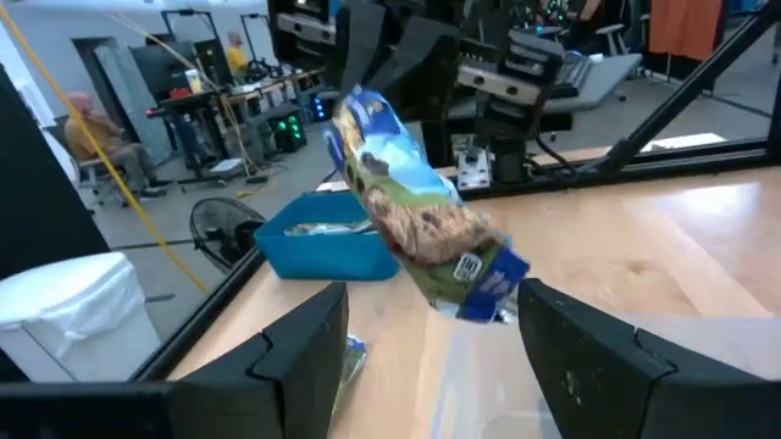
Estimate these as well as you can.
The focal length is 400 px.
Quick check: fingertips to the bar at pixel column 415, row 209, along the approach axis, how far? No need to be exact.

Roughly 2 cm.

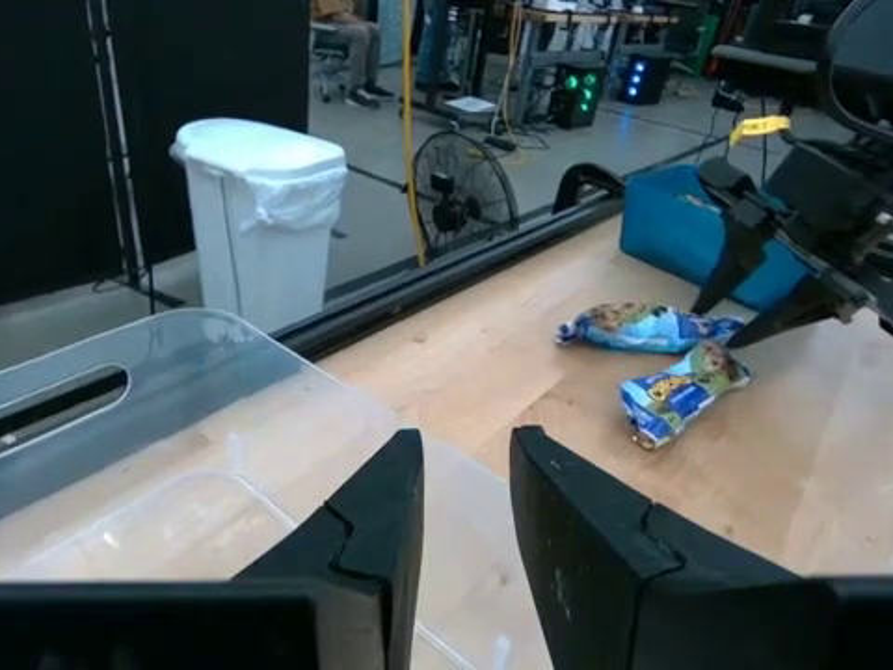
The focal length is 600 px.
Quick check: fingertips to the tub at pixel column 49, row 464, along the approach axis, how far? No need to be exact.

Roughly 12 cm.

